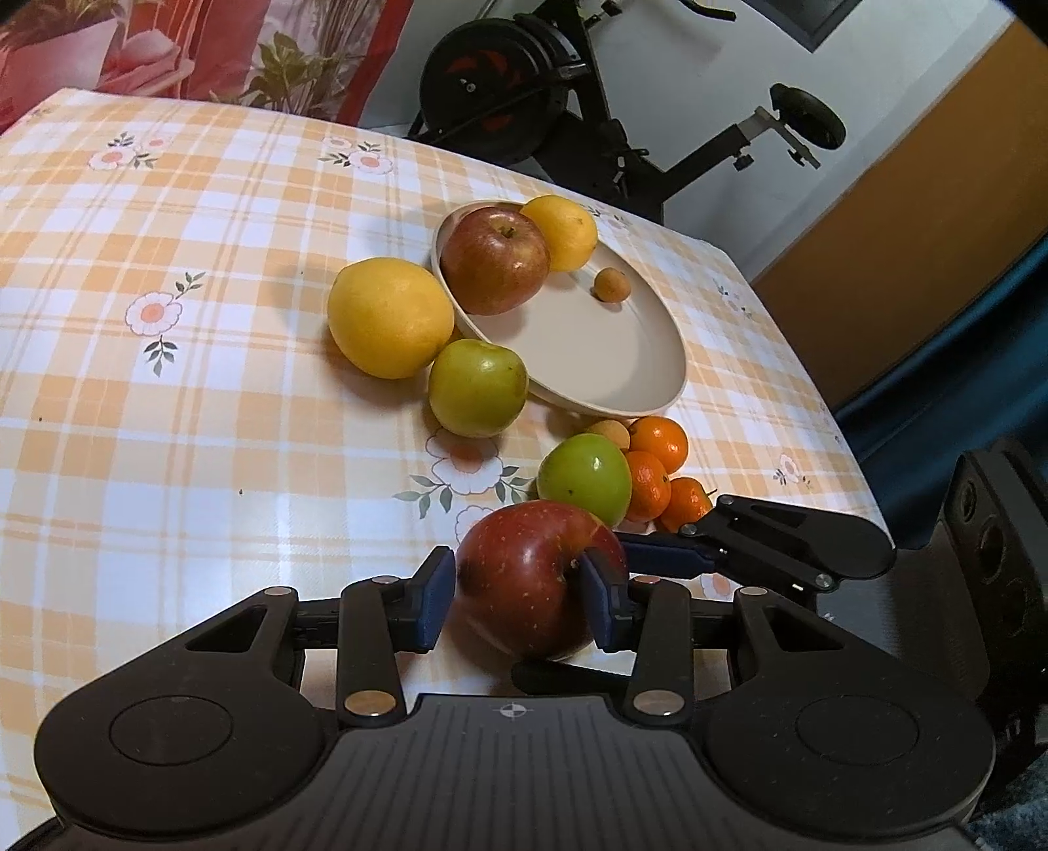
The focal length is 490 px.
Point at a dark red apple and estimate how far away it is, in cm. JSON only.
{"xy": [533, 580], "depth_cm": 14.1}
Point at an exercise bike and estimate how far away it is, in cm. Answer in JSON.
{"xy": [556, 85], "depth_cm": 102.5}
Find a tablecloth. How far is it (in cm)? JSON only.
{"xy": [196, 406], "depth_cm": 18.2}
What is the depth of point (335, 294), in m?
0.206
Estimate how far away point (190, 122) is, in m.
0.271
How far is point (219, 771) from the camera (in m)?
0.041
